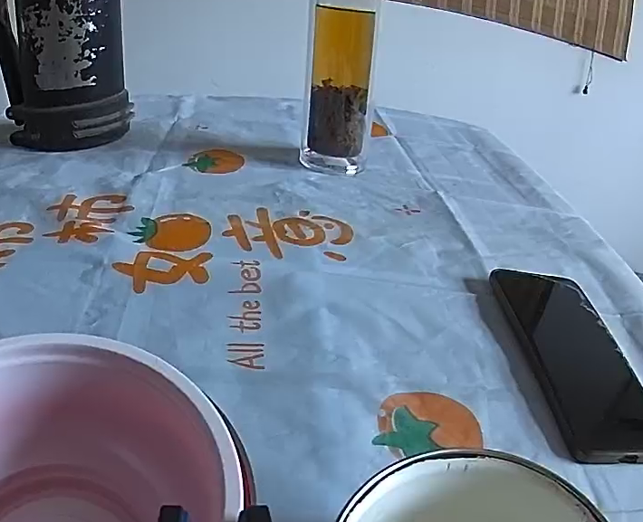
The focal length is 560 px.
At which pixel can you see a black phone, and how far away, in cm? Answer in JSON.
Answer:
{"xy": [577, 362], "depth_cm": 30.2}

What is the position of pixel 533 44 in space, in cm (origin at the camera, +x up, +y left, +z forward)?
(76.8, -75.5, 173.4)

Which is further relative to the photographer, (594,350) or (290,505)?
(594,350)

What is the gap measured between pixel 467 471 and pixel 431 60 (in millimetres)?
1789

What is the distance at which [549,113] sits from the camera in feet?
6.074

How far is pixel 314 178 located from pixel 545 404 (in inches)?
11.42

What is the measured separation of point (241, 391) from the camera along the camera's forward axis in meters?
0.251

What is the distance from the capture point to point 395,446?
0.768 feet

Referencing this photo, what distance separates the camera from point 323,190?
18.64 inches

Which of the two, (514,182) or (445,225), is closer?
(445,225)

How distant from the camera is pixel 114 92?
1.737 ft

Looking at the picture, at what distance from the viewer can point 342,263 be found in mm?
367

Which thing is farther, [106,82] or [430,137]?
[430,137]

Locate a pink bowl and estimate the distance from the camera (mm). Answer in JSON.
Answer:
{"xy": [35, 469], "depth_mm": 159}

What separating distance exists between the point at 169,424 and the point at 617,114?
2157mm

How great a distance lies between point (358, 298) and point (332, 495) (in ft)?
0.475

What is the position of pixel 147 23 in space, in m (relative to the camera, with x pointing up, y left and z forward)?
(0.797, 0.513, 1.634)

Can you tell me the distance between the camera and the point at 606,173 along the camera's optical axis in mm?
1956

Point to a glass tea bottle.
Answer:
(341, 55)

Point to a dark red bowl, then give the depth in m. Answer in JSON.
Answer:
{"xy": [244, 479], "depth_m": 0.135}

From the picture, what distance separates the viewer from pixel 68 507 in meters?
0.156
